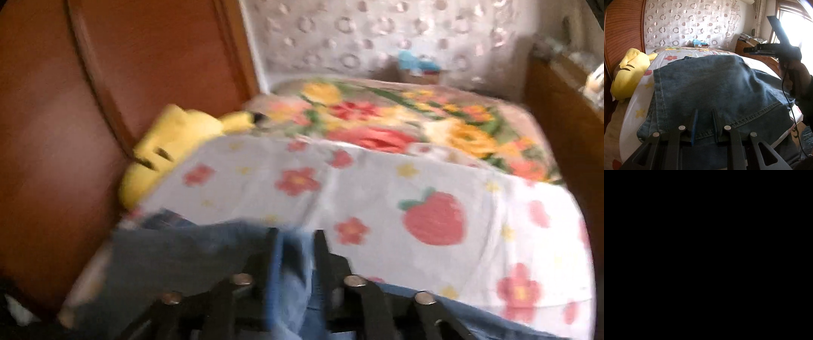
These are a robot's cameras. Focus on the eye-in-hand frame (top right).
In the actual world, the spot at (x=719, y=20) is how far from the small box seen at (x=701, y=45), in centimetres? Answer: 79.4 centimetres.
dist the jeans seen at (x=706, y=85) to the wooden cabinet seen at (x=740, y=46), in centimetres? Answer: 226.3 centimetres.
Which would the camera see as farther away: the small box seen at (x=701, y=45) or the jeans seen at (x=706, y=85)? Answer: The small box.
